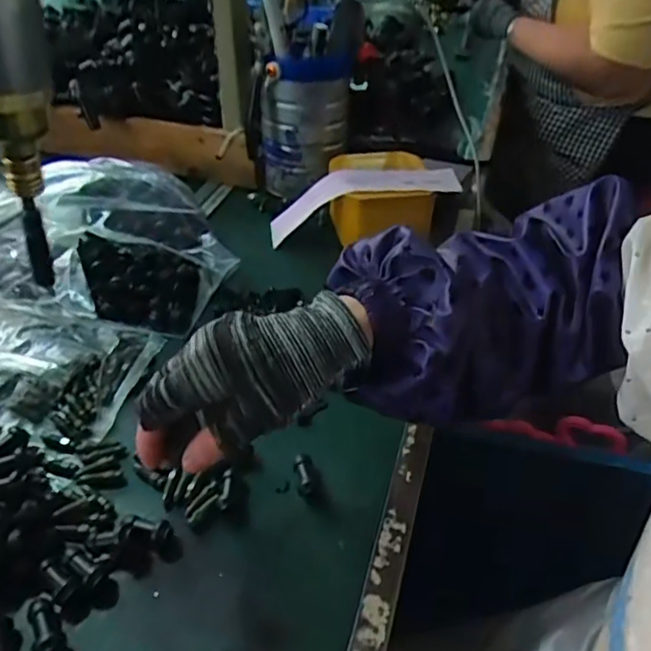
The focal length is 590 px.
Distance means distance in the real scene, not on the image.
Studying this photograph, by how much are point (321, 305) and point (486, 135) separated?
0.665 metres

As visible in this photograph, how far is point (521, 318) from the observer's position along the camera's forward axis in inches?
12.95

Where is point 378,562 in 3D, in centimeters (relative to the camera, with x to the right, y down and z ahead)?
(3.3, 14.6, 36.3)

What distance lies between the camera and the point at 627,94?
101.4cm

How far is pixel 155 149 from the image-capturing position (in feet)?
2.452

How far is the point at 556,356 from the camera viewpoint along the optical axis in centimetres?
34.8

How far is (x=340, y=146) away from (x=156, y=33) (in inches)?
14.77

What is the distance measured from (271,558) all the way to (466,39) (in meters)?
1.172

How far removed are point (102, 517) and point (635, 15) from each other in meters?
0.975

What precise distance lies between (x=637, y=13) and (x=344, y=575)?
35.91 inches

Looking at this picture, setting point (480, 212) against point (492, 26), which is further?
point (492, 26)

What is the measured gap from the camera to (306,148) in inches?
26.30

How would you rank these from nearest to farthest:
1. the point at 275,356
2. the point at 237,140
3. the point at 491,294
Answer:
the point at 275,356, the point at 491,294, the point at 237,140

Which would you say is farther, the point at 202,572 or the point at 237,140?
the point at 237,140

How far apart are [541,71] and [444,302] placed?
0.965m

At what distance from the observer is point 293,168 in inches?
26.91

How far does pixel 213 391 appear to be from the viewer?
0.288 m

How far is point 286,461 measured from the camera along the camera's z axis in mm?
419

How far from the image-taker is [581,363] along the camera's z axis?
0.343m

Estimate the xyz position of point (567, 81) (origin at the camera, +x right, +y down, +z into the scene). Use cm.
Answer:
(44.0, -44.4, 106.9)

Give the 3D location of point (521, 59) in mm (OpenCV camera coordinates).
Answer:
(377, -513, 1133)

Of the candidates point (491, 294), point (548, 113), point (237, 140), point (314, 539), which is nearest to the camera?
point (491, 294)
